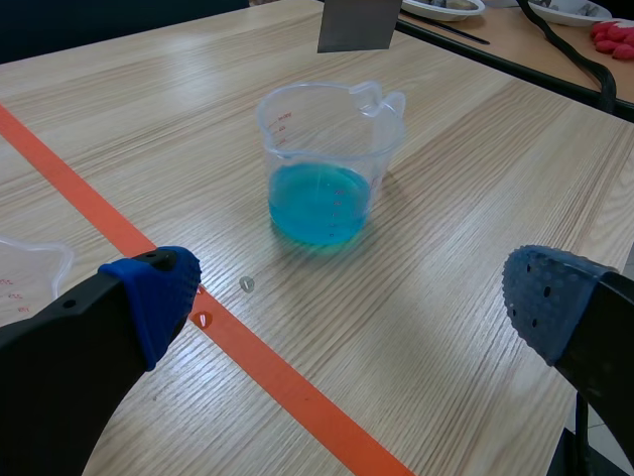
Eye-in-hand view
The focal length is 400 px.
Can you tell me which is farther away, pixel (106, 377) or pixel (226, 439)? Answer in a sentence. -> Pixel (226, 439) is the farther one.
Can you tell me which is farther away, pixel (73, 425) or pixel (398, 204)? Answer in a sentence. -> Pixel (398, 204) is the farther one.
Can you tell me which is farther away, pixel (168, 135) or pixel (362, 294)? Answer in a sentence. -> Pixel (168, 135) is the farther one.
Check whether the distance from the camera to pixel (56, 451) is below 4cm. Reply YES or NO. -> NO.
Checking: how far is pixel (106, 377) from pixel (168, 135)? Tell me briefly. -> Close to 33cm.
